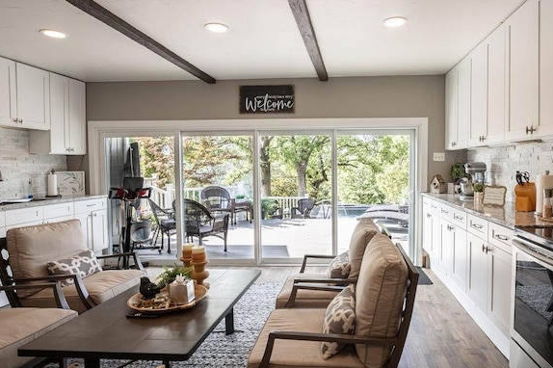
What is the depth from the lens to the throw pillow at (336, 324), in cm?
187.9
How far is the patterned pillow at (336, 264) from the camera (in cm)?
280.3
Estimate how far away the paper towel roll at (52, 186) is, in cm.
498.4
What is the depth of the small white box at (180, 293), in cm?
233.0
